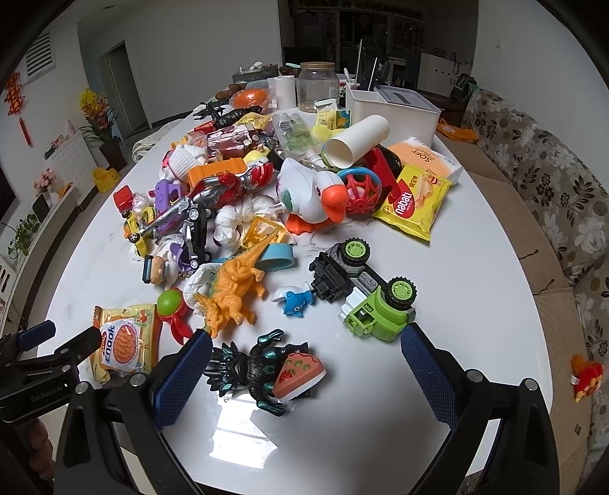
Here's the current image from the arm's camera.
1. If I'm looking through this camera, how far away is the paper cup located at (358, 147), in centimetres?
~22.8 cm
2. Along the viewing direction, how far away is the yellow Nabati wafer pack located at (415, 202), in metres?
~0.268 m
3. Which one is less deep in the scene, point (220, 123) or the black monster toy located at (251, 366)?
the black monster toy located at (251, 366)
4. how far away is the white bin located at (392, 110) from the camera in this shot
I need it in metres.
~0.313 m
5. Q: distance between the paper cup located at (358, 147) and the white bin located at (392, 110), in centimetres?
~17.9 cm
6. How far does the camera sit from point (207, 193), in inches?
~8.8 in
